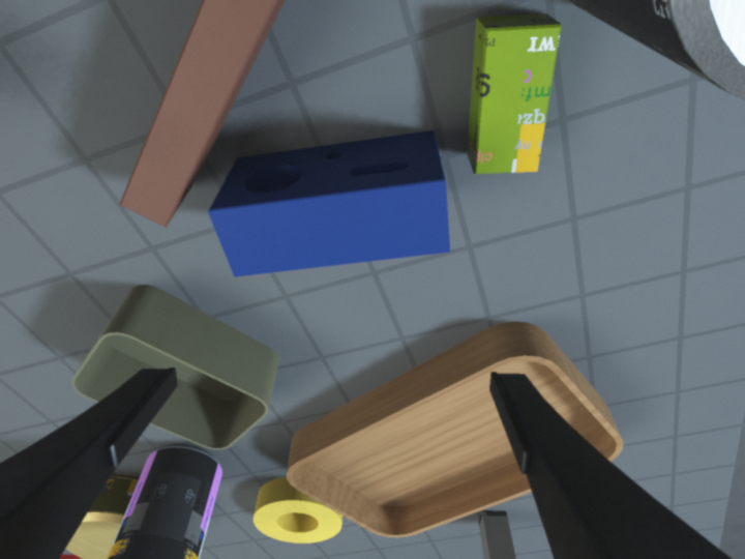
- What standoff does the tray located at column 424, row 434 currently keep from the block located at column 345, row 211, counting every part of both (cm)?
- 8.9 centimeters.
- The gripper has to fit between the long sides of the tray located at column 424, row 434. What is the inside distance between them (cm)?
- 11.7 centimeters.
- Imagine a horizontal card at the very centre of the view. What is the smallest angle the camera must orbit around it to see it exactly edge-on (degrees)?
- 52°.
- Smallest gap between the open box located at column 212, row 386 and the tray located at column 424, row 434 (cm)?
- 4.7 centimeters.
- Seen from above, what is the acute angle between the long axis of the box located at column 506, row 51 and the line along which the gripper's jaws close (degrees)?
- 87°.
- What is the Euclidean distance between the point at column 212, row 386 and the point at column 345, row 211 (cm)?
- 18.1 centimeters.
